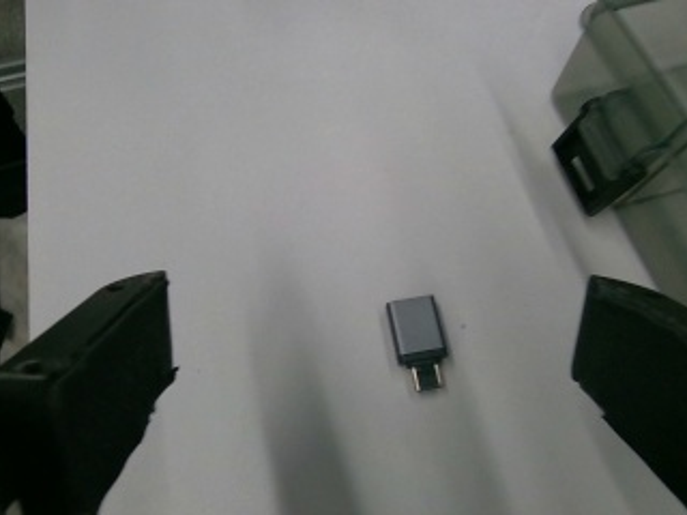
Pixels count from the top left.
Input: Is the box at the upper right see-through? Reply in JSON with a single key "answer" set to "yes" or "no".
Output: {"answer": "yes"}
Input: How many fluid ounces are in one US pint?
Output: 16 fluid ounces
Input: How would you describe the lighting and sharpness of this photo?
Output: It is rather dim and slightly soft, with blurry shadows on the pale surface.
Input: Need the closer of the white table seen at x=247, y=162 and pixel x=632, y=101 to the camera. Answer in a sentence.
Output: In this photo, of the white table seen at x=247, y=162 and pixel x=632, y=101, the one closer to the camera is pixel x=632, y=101.
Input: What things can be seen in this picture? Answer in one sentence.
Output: A small grey USB adapter, a white surface, part of a clear box with a black latch, and two black gripper fingers are in view.
